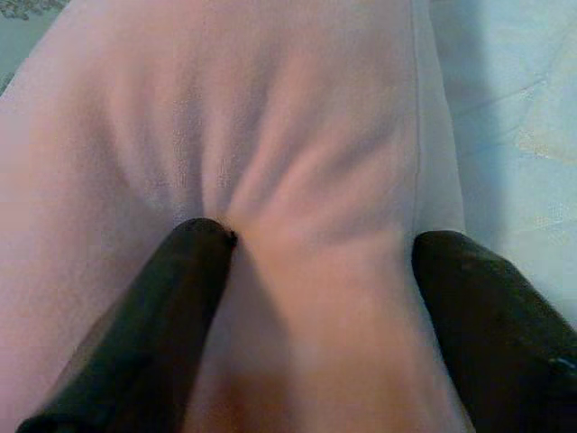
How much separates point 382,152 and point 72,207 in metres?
0.073

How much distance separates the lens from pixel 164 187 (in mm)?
92

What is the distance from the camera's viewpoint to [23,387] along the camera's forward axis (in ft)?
0.242

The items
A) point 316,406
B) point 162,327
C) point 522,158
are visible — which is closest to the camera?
point 162,327

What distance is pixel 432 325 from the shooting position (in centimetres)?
8.4

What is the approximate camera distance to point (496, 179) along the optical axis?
0.144 meters

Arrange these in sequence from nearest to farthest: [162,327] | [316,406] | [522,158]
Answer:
[162,327], [316,406], [522,158]

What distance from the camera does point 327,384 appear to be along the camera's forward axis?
0.082 metres

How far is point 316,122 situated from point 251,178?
21 millimetres

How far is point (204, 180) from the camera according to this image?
0.094 m

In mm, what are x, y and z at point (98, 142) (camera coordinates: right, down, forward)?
(-45, -17, 87)

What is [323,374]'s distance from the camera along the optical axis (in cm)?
8.3

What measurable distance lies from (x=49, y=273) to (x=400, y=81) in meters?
0.092

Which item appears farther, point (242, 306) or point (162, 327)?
point (242, 306)

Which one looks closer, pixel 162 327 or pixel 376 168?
pixel 162 327

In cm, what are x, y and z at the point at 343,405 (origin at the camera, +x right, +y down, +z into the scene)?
(1.2, 4.1, 7.9)

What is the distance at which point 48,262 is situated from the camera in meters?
0.080

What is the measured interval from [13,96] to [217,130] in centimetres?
5.1

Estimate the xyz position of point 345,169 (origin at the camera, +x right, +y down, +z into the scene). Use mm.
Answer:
(14, -11, 88)

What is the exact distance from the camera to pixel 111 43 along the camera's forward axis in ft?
0.288

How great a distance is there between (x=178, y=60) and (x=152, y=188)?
3.1cm

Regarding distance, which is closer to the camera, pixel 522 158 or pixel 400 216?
pixel 400 216

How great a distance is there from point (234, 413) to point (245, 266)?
0.034 m
